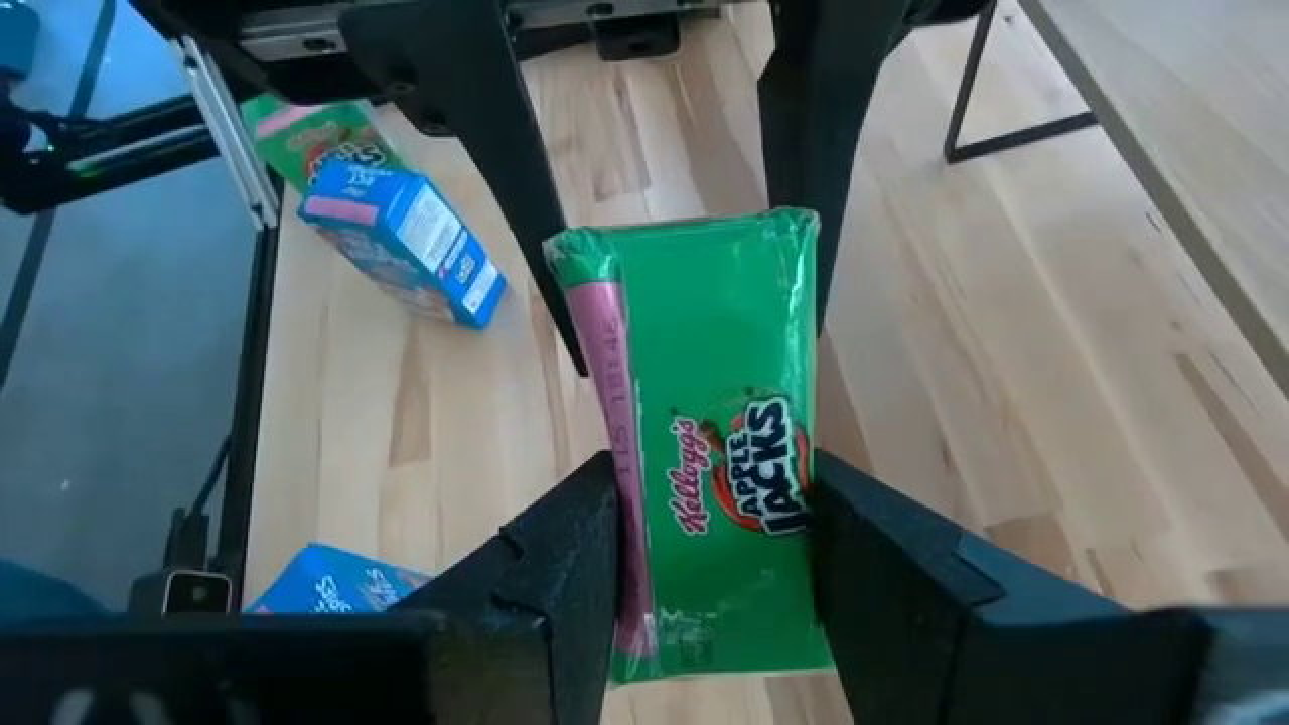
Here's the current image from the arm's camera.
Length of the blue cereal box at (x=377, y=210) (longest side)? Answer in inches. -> Physically, the blue cereal box at (x=377, y=210) is about 5.4 inches in length.
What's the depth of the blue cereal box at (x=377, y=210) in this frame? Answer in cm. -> The blue cereal box at (x=377, y=210) has a depth from the camera of 36.2 centimeters.
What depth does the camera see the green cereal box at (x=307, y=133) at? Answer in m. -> Measured from the camera, the green cereal box at (x=307, y=133) is 0.429 meters away.
